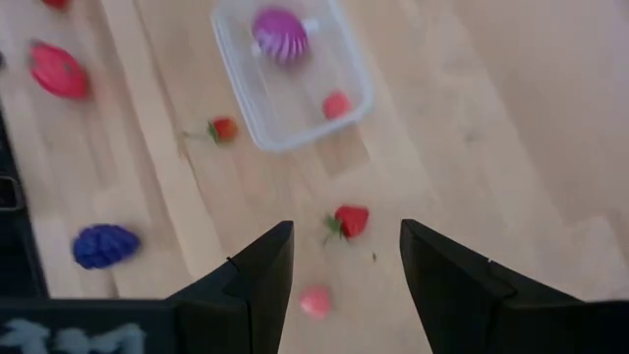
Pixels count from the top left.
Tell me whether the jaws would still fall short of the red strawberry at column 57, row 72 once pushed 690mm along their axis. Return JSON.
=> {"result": false}
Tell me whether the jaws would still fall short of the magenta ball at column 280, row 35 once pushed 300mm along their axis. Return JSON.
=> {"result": false}
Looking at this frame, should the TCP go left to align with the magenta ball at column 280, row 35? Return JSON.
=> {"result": true}
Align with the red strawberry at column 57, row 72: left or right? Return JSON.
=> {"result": "left"}
